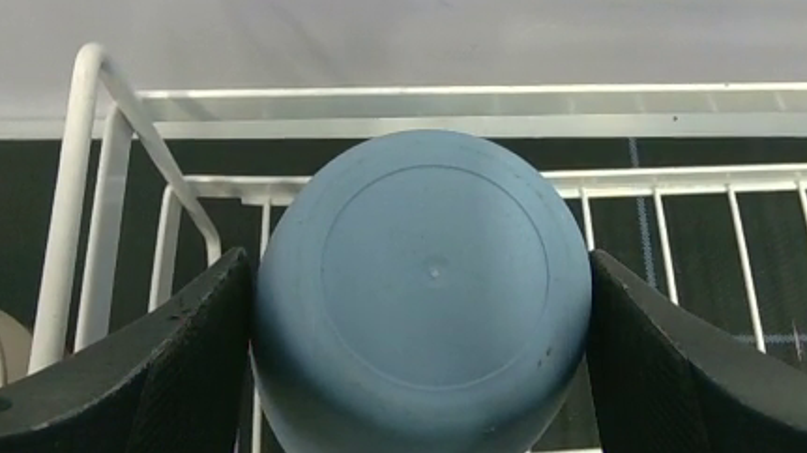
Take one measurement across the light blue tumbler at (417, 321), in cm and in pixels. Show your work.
Real span ≈ 5.5 cm
Opposite edges: (257, 311), (584, 333)
Apparent span = √((584 − 257)² + (333 − 311)²) = 328 px
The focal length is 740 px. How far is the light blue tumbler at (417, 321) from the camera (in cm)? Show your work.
Distance from the camera = focal length × real span ÷ apparent span = 740 × 5.5 ÷ 328 = 12.4 cm
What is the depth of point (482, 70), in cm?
27.6
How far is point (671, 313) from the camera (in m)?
0.11
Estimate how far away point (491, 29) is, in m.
0.25
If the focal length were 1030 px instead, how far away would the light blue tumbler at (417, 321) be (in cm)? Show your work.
Distance from the camera = focal length × real span ÷ apparent span = 1030 × 5.5 ÷ 328 = 17.3 cm
